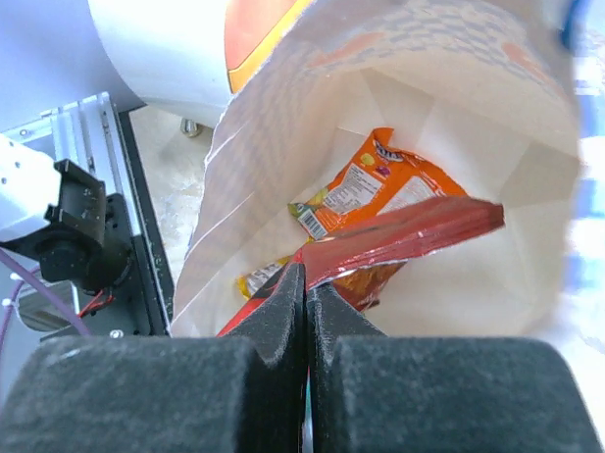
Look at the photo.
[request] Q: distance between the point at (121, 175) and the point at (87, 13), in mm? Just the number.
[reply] 209
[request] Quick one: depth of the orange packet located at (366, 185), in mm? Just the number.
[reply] 406
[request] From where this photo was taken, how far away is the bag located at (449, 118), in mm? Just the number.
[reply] 366
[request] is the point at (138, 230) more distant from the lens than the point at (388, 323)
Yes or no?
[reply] yes
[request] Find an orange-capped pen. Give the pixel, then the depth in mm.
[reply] not in frame
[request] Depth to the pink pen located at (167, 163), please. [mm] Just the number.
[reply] not in this picture
